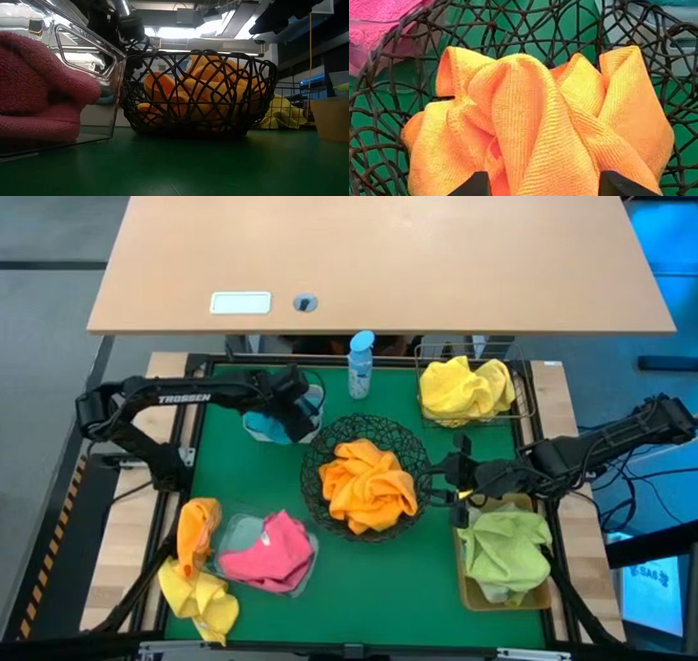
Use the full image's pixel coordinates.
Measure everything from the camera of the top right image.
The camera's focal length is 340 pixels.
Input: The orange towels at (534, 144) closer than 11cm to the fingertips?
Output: yes
